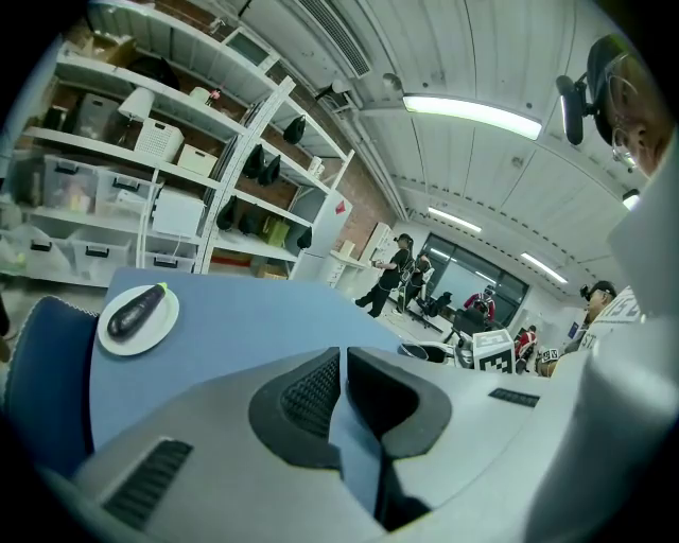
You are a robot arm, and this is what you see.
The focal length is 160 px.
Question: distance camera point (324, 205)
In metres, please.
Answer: 1.66

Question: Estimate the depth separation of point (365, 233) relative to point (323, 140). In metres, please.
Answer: 2.52

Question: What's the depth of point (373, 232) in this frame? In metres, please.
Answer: 4.11

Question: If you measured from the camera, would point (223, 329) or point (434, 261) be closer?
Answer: point (223, 329)

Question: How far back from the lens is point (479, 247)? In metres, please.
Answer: 3.70

